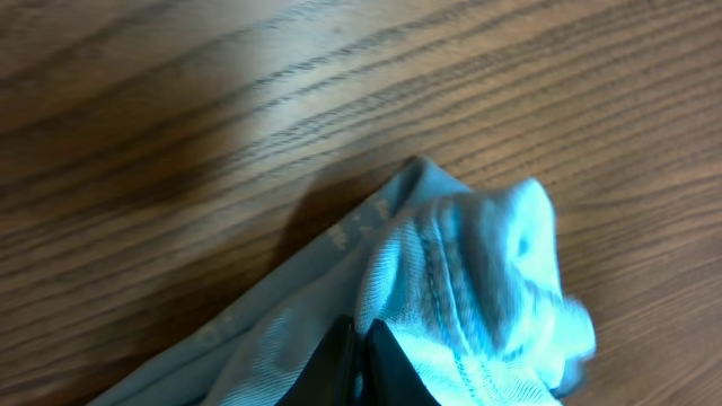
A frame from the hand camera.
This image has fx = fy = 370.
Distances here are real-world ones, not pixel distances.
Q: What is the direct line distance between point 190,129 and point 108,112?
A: A string stretched from point 190,129 to point 108,112 would measure 21 mm.
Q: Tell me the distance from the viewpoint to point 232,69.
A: The camera sees point 232,69 at a depth of 109 mm.
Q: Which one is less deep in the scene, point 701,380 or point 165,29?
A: Depth-wise, of point 701,380 and point 165,29, the nearer is point 165,29.
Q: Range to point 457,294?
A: From the lens, point 457,294 is about 100 mm away.
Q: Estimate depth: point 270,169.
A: Looking through the camera, point 270,169 is about 121 mm away.
